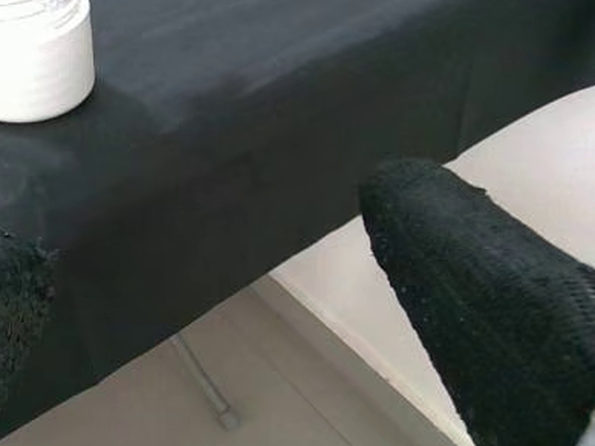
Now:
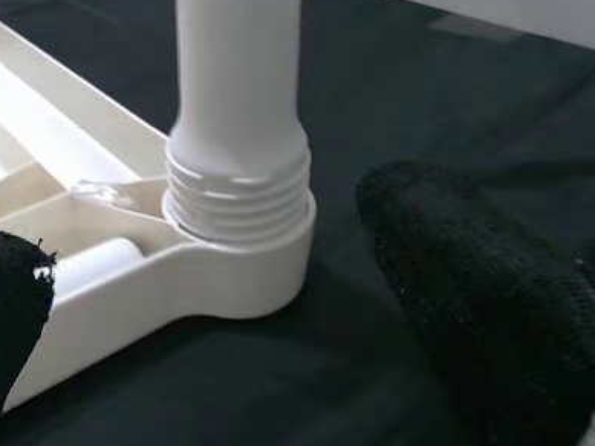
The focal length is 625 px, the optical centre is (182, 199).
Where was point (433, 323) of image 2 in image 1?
on the gripper
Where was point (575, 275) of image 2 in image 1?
on the gripper
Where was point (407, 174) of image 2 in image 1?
on the gripper
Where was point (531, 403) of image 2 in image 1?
on the gripper
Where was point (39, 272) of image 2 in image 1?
on the gripper
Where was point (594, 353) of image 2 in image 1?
on the gripper
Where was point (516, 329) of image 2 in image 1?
on the gripper
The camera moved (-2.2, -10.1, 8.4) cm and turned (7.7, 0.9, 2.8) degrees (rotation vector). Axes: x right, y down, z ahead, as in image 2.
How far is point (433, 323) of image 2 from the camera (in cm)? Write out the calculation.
Same point in image 1: it moves with the camera, so can't triangulate
Depth: about 8.1 cm
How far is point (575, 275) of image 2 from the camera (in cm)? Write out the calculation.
Same point in image 1: it moves with the camera, so can't triangulate
Depth: about 6.3 cm
